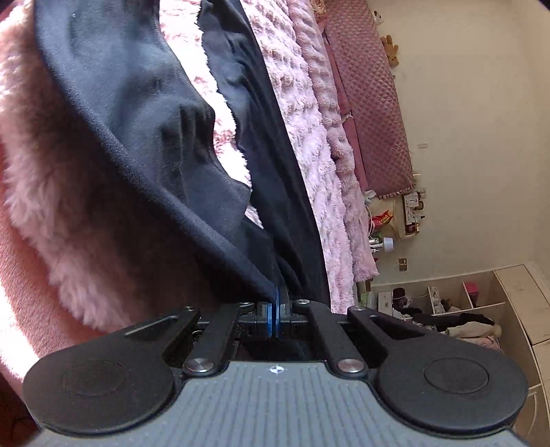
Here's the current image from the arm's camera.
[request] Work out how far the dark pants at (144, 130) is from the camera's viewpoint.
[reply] From where the picture was taken, the dark pants at (144, 130) is about 17 cm away.
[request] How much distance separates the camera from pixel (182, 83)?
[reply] Pixel (182, 83) is at a depth of 20 cm.
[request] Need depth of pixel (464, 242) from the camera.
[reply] Relative to the camera, pixel (464, 242) sits at a depth of 214 cm.
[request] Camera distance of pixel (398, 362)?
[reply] In camera coordinates, pixel (398, 362) has a depth of 6 cm.
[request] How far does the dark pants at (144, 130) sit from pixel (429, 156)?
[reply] Measured in 3D, the distance from pixel (429, 156) to the dark pants at (144, 130) is 244 cm.
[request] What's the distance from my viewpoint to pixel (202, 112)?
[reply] Along the camera's viewing axis, pixel (202, 112) is 21 cm out.
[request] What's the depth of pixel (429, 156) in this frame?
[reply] Relative to the camera, pixel (429, 156) sits at a depth of 200 cm.
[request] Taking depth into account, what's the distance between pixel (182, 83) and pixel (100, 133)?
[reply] The distance of pixel (182, 83) from pixel (100, 133) is about 13 cm.
